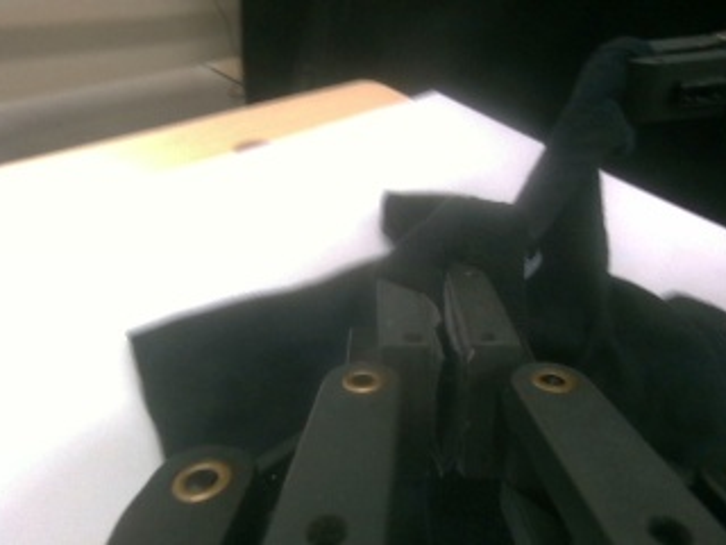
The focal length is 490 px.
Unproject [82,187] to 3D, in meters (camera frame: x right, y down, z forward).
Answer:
(-0.213, -0.065, 0.380)

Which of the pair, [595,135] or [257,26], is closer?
[595,135]

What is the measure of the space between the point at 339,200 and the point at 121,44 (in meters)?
1.347

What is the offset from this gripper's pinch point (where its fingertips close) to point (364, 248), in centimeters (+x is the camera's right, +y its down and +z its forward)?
(-1.3, -2.3, 23.1)

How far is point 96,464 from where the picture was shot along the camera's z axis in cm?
20.6

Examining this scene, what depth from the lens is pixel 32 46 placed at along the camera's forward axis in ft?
4.076

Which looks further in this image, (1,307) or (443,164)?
(443,164)

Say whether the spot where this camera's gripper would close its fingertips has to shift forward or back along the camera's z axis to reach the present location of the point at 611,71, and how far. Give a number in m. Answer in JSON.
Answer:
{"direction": "forward", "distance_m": 0.071}

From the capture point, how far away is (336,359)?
257mm

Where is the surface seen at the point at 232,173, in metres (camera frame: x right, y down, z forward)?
(-0.103, -0.078, 0.392)

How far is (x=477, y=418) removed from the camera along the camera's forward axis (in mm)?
79

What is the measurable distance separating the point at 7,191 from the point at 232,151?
0.572ft

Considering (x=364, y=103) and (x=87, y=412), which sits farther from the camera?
(x=364, y=103)

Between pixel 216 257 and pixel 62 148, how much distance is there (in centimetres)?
157.5

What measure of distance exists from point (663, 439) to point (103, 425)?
276 millimetres

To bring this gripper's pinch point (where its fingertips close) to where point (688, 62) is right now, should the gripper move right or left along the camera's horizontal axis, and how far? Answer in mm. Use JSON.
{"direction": "right", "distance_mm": 105}

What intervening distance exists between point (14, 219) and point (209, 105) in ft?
5.887

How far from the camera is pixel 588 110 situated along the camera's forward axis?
17.6 cm

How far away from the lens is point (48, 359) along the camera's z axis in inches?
9.49

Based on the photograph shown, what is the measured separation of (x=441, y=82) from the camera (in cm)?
126.2

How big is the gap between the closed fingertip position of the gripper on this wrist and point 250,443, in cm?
14.3

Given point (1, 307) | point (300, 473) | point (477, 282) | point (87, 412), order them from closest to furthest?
point (300, 473)
point (477, 282)
point (87, 412)
point (1, 307)

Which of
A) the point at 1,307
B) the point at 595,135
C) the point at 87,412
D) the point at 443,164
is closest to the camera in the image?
the point at 595,135

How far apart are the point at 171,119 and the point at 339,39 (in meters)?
0.764

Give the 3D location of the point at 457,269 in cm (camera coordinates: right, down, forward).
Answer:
(2.1, -0.1, 11.0)

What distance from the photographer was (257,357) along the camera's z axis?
0.823ft

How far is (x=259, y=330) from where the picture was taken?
26.2 centimetres
